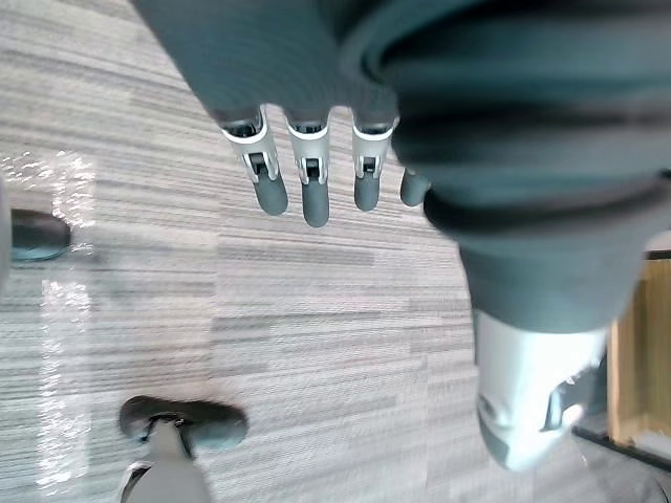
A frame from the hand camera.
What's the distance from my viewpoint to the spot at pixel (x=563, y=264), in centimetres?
5.6 cm
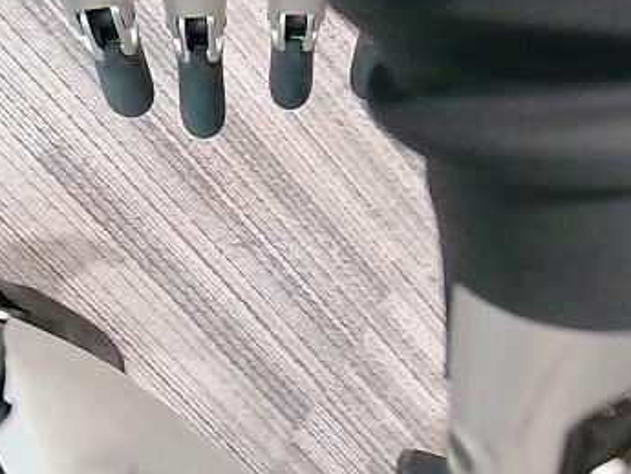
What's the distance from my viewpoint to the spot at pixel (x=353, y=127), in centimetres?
54.4 cm
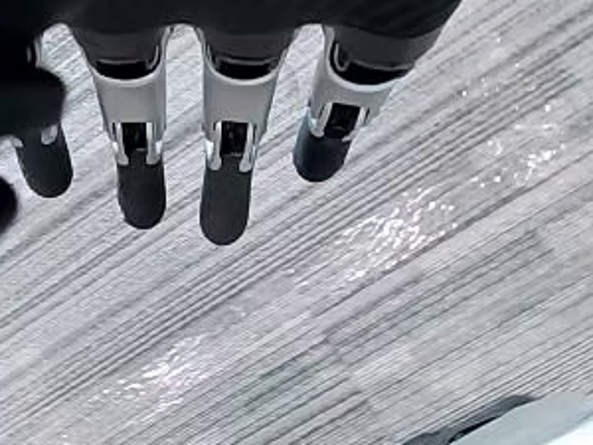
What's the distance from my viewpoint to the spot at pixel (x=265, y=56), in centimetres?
12.2 cm
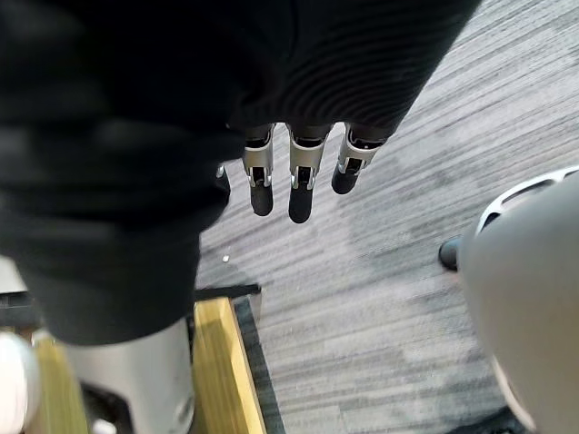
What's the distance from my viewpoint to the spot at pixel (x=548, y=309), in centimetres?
15.7 cm
